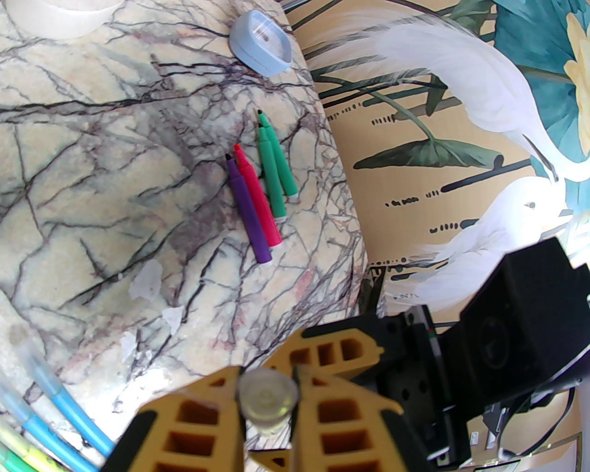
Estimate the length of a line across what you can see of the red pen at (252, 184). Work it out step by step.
Real size ≈ 11.6 cm
Endpoints: (237, 144), (277, 245)
Size in pixels = √((277 − 237)² + (245 − 144)²) = 109 px
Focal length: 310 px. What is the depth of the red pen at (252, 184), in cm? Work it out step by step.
Distance from the camera = focal length × real size / size in pixels = 310 × 11.6 / 109 = 33.0 cm
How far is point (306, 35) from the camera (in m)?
0.601
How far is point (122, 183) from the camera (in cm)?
20.5
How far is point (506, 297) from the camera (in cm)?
6.8
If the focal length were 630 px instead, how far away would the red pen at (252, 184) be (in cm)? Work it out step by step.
Distance from the camera = focal length × real size / size in pixels = 630 × 11.6 / 109 = 67.0 cm
